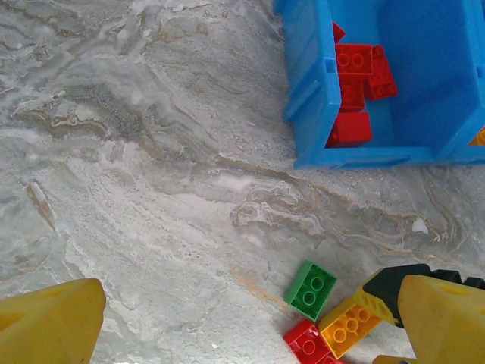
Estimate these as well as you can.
(1) Is my hand over to the right of the orange-yellow brick @ [349, 322]?
Solution: no
(2) Quick check: is the green brick @ [311, 288] more than 10 cm away from the fingertips on the gripper, as the crow flies?
Solution: yes
(3) Which vertical image direction gets the gripper out of the way of the orange-yellow brick @ [349, 322]?
Solution: up
